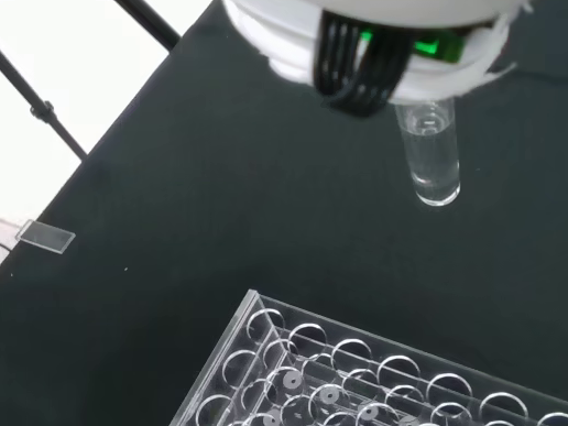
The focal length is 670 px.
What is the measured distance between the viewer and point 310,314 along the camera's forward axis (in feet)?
1.349

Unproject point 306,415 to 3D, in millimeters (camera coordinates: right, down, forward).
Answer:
(13, 112, 372)

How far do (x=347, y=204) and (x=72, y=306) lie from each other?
199mm

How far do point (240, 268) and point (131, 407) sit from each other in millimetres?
110

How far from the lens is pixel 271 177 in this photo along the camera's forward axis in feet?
1.624

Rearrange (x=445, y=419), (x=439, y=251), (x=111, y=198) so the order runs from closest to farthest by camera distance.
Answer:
(x=445, y=419) < (x=439, y=251) < (x=111, y=198)

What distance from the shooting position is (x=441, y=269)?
1.370 feet

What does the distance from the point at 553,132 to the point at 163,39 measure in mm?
386

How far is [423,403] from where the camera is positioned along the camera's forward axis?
0.363 metres

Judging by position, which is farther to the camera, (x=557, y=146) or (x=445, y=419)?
(x=557, y=146)

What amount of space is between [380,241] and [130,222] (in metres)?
0.185

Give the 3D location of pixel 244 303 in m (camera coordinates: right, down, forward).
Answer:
(-0.021, 0.049, 0.363)

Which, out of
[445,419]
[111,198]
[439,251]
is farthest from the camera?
[111,198]

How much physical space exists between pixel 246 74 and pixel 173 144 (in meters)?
0.093

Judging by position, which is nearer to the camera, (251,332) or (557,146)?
(251,332)

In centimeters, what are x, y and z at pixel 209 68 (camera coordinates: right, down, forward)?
(-6.5, -12.6, 59.0)

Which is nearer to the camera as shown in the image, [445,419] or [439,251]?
[445,419]

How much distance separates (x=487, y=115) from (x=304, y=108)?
14.0cm

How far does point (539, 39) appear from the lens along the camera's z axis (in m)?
0.530

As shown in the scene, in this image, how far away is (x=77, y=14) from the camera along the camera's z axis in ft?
5.335

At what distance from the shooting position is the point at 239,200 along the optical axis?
1.600 feet

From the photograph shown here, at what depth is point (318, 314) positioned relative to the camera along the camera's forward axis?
416mm

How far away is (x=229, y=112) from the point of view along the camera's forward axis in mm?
549
